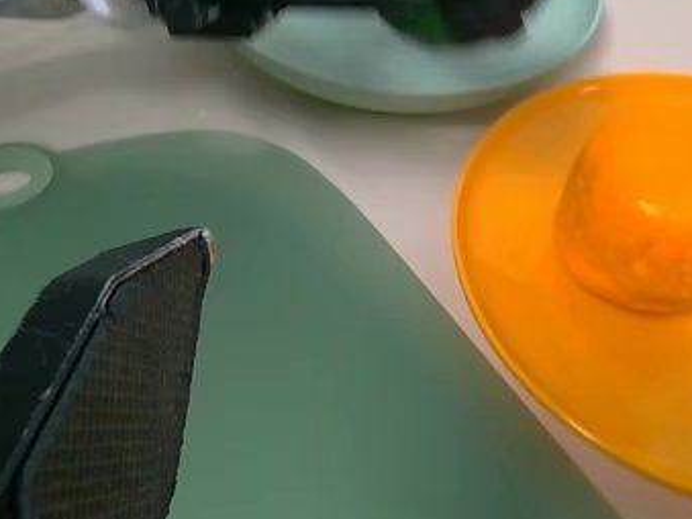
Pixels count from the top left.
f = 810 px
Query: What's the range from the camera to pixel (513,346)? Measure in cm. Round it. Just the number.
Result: 26
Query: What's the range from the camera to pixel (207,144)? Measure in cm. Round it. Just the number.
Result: 33
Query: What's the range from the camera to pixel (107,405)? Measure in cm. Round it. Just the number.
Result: 7
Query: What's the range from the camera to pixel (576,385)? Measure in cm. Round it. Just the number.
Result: 25
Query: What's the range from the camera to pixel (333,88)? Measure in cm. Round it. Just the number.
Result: 33
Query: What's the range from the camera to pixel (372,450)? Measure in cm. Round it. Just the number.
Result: 24
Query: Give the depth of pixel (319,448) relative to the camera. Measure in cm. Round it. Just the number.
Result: 24
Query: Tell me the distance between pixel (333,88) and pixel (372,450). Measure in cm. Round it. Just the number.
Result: 15
